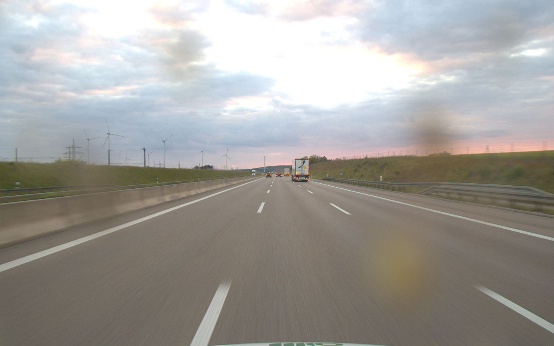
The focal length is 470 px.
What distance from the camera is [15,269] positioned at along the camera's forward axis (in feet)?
24.1

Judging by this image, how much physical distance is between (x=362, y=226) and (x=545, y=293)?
7535mm

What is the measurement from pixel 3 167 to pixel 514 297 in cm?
5701

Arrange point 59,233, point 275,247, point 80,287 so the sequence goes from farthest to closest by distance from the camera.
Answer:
point 59,233 → point 275,247 → point 80,287

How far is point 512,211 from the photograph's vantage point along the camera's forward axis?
1883 centimetres

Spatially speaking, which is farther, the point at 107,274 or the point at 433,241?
the point at 433,241

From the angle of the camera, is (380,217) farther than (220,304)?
Yes

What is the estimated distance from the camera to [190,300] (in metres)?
5.57

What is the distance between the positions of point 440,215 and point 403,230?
5212 mm

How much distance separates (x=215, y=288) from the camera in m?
6.14

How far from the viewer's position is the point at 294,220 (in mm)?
15006

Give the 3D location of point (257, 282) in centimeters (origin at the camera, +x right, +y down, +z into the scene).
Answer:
(-33, 149, 649)

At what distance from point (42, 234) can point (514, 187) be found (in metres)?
21.9

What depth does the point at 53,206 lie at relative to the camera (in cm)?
1173

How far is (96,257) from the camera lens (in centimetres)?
834

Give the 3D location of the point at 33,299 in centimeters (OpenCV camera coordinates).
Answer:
(-296, 147, 555)

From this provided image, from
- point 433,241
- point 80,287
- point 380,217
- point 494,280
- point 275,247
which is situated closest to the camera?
point 80,287

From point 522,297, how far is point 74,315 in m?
5.29

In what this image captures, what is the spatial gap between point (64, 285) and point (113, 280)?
63 cm

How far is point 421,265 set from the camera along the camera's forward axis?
25.4 feet

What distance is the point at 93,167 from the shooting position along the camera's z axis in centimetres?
7823

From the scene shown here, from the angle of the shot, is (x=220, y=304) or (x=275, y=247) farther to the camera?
(x=275, y=247)

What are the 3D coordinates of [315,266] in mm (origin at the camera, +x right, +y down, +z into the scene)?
(561, 1516, 7664)
